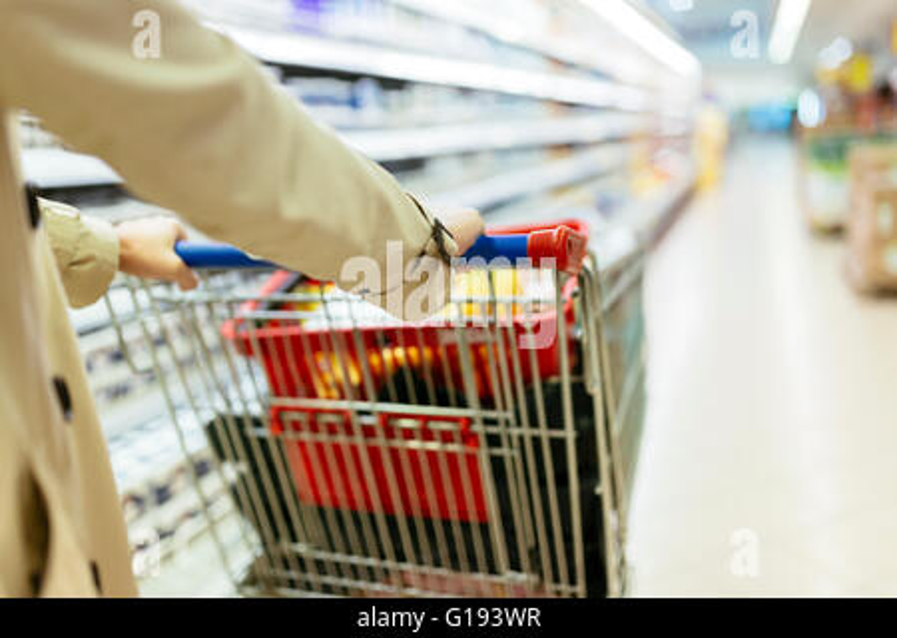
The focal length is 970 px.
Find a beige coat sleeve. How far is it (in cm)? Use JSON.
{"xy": [80, 252], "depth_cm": 117.1}
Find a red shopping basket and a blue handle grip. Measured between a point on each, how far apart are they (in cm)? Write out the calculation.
Red shopping basket: pixel (377, 353), depth ≈ 131.1 cm
Blue handle grip: pixel (244, 260), depth ≈ 122.0 cm
Offset across the image ≈ 20.1 cm
Depth offset = 131.1 - 122.0 = 9.1 cm
Distance = √(offset across the image² + depth offset²) = √(20.1² + 9.1²) = 22.1 cm
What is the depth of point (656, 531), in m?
1.779
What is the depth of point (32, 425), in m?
0.812
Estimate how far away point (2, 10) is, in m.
0.745
